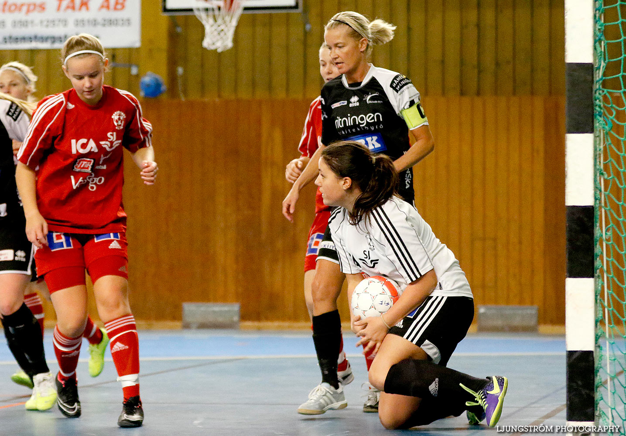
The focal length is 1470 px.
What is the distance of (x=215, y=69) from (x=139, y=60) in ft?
3.04

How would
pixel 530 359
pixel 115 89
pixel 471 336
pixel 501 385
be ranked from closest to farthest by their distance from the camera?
pixel 501 385, pixel 115 89, pixel 530 359, pixel 471 336

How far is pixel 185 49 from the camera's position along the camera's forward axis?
17984 millimetres

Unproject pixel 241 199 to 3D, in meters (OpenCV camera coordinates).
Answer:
(-0.81, -0.21, 16.86)

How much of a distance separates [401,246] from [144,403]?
7.62 feet

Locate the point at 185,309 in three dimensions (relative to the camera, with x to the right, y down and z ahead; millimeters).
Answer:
(-1445, 1042, 16687)

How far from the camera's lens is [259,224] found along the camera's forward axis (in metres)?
16.8

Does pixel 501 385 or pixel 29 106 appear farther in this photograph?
pixel 29 106

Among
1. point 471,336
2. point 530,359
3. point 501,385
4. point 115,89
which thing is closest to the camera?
point 501,385

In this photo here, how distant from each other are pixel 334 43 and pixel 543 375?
3.41 meters

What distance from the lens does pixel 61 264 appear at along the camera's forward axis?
6.72 meters

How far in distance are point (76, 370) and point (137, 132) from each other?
3273 millimetres

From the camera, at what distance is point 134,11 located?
1770 cm

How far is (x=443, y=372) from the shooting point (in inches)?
235

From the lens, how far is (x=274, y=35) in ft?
58.2

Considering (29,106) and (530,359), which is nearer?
(29,106)

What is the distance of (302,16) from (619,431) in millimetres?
12686

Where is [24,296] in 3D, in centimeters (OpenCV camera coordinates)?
(-170, 46, 869)

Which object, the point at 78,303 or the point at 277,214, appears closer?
the point at 78,303

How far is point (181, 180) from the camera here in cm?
1694

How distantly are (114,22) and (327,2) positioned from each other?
2.58 meters

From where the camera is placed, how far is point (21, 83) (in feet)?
28.2

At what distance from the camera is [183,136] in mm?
16953
